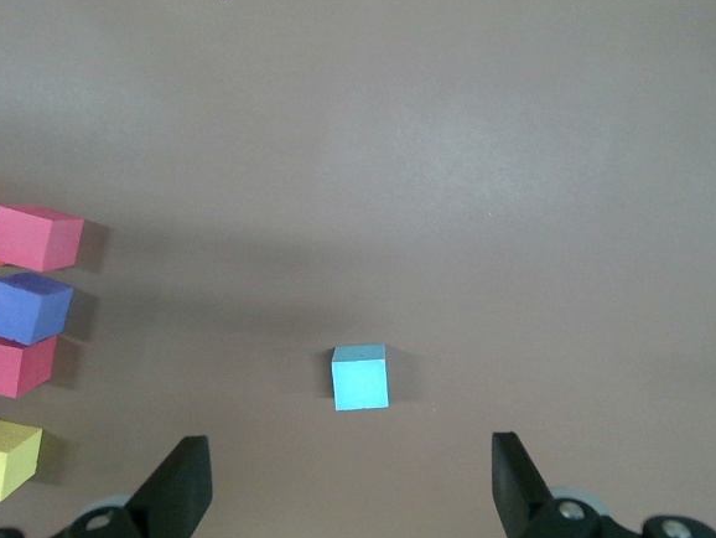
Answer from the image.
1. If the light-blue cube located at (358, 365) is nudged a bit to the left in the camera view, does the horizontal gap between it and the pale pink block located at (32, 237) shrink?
yes
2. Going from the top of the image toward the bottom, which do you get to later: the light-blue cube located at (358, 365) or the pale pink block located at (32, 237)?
the light-blue cube
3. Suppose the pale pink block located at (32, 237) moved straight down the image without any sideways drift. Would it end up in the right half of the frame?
no
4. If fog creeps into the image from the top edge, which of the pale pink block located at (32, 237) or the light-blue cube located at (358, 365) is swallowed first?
the pale pink block
